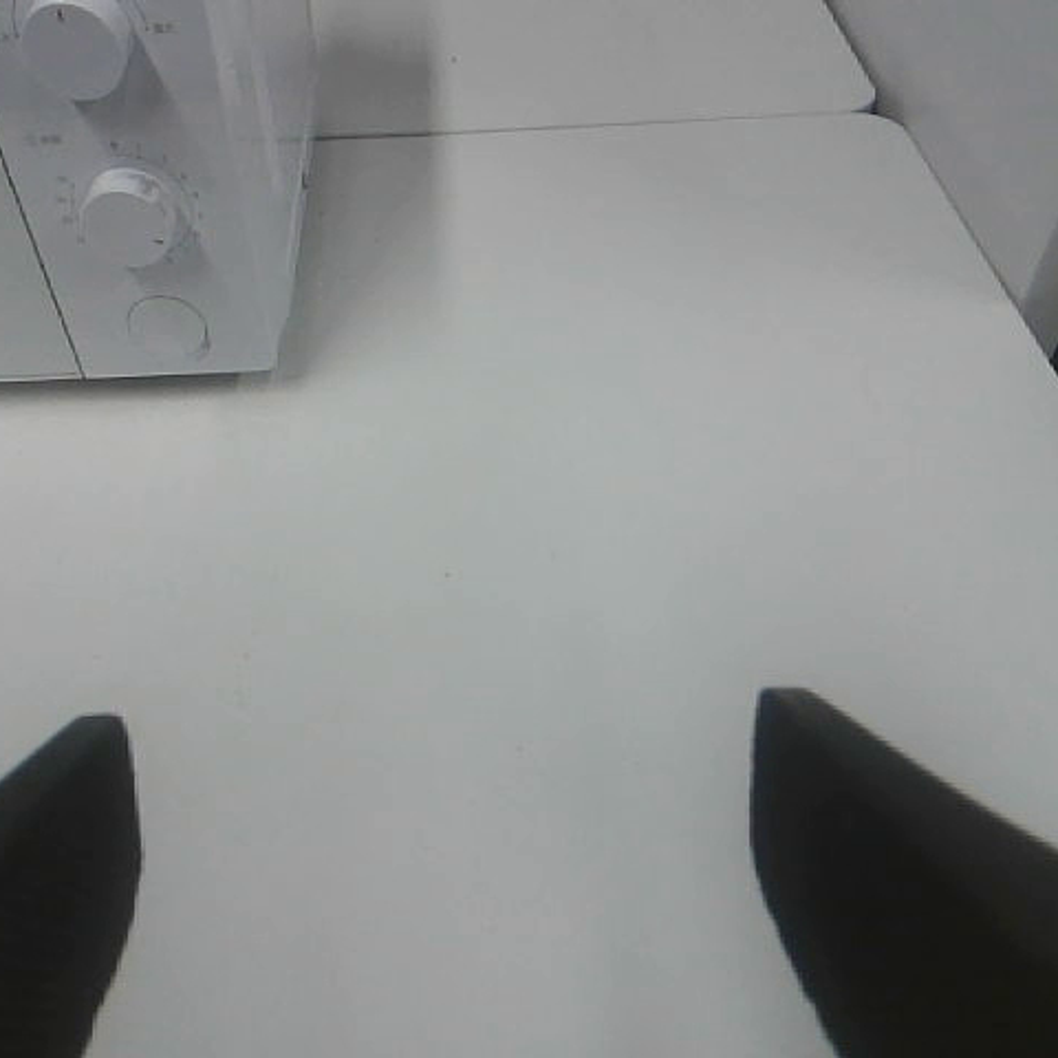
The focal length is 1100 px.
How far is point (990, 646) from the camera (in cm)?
42.3
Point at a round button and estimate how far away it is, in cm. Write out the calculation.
Pixel: (78, 42)
Edge pixels: (23, 50), (131, 50)
Size in the image = 131 - 23 = 108 px
Physical size ≈ 3.8 cm
Depth = focal length * physical size / size in the image = 1100 * 3.8 / 108 = 38.7 cm
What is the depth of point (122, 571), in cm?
46.3
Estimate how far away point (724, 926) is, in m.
0.353
